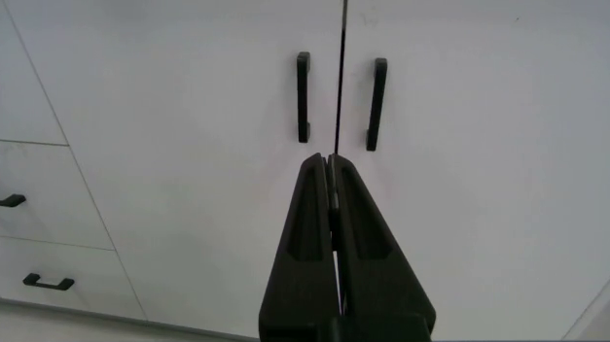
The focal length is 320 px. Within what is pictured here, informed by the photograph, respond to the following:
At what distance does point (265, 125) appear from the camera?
0.396 m

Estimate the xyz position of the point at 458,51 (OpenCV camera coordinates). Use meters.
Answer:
(0.152, -0.119, 0.314)

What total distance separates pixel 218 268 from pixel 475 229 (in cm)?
41.5

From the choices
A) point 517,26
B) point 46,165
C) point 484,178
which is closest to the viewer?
point 517,26

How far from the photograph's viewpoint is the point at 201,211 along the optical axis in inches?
19.31

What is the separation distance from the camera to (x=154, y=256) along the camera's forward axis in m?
0.566

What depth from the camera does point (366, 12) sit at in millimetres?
312

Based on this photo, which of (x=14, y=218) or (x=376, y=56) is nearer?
(x=376, y=56)

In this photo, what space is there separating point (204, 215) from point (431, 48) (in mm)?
384

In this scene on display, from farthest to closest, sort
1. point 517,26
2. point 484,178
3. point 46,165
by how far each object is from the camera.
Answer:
point 46,165 → point 484,178 → point 517,26

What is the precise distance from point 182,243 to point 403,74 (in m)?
0.433

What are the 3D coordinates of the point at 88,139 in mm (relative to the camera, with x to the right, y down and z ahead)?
(-310, -45, 450)

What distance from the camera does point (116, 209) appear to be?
0.517m

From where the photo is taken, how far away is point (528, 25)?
29.4 cm

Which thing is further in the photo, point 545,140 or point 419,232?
point 419,232

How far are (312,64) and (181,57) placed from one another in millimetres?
153

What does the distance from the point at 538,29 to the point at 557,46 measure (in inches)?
1.01

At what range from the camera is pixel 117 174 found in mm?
476

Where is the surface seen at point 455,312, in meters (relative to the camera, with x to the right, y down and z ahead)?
(0.247, 0.234, 0.518)

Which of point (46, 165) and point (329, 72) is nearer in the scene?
point (329, 72)

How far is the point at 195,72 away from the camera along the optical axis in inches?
14.66

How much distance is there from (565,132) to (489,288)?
0.849 feet

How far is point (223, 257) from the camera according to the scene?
539 mm
